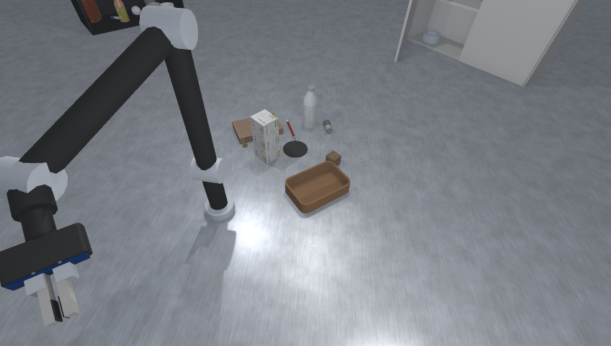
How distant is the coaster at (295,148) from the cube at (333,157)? 0.6 feet
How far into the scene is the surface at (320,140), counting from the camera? 4.3 feet
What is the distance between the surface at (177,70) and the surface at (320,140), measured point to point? 2.5 feet
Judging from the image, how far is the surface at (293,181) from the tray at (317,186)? 0.3 feet
